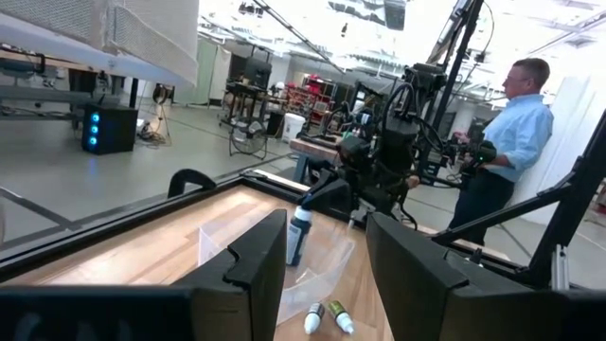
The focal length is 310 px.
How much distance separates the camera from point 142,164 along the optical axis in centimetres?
357.9

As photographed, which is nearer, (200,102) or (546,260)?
(546,260)

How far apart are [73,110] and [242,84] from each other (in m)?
2.485

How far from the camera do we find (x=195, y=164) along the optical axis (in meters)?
4.047

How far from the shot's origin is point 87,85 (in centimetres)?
385.4

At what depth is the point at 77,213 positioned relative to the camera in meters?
2.249

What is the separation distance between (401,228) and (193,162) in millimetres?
4258

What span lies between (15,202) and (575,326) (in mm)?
3022

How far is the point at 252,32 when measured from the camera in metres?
5.603

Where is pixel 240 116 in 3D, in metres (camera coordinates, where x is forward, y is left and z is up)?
(5.488, 1.165, 1.026)

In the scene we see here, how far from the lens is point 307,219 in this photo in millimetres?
501

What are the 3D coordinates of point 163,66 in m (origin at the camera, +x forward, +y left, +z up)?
(0.164, 0.076, 0.057)

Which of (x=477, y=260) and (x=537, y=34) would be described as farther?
(x=537, y=34)

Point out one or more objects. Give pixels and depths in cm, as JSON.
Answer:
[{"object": "person", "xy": [517, 133], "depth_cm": 170.3}]

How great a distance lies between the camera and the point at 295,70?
5681mm

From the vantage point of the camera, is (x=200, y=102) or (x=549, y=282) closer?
(x=549, y=282)

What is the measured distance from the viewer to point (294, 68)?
567.6 centimetres

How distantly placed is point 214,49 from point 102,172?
362.5cm
